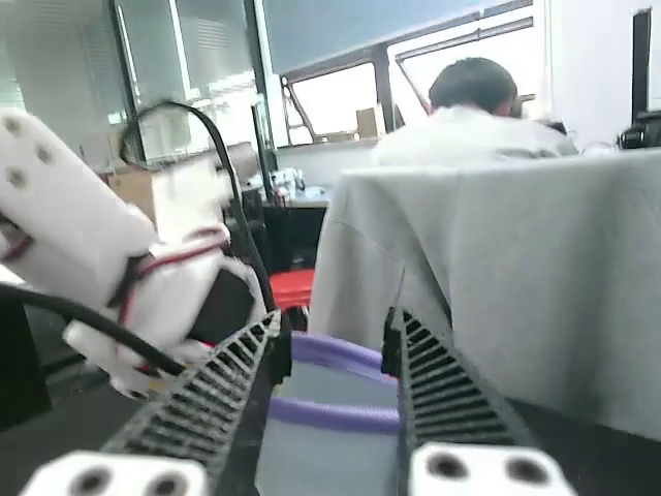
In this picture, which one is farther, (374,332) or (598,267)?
(374,332)

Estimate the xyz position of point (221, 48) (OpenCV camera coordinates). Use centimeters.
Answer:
(-73.3, -137.1, 333.3)

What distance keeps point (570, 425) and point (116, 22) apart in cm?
349.6

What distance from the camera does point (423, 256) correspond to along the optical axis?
2.233 feet

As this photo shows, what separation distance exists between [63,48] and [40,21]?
192mm

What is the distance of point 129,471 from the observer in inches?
2.93

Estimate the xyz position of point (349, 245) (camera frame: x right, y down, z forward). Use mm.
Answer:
(38, 6, 717)

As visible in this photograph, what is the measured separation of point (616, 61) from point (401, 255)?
1844mm

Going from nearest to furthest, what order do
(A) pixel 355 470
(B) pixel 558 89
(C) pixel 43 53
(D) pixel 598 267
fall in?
(A) pixel 355 470 → (D) pixel 598 267 → (B) pixel 558 89 → (C) pixel 43 53

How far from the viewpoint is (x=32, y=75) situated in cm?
301.1

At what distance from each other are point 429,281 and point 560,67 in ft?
6.167

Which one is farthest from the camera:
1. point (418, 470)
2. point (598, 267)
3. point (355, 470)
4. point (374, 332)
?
point (374, 332)

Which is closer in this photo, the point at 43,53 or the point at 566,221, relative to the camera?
the point at 566,221

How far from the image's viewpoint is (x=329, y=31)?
8.945 feet

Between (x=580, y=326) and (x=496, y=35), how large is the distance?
6.714 ft

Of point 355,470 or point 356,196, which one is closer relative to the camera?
point 355,470

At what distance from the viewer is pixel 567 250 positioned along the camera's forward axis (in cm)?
55.6

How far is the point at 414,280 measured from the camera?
0.678m

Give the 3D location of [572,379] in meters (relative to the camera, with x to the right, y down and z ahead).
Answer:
(0.307, 0.172, 0.584)

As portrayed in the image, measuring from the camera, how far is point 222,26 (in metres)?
3.298

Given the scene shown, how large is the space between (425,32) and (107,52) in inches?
83.49

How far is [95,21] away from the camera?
10.132ft

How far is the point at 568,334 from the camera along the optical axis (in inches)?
22.67
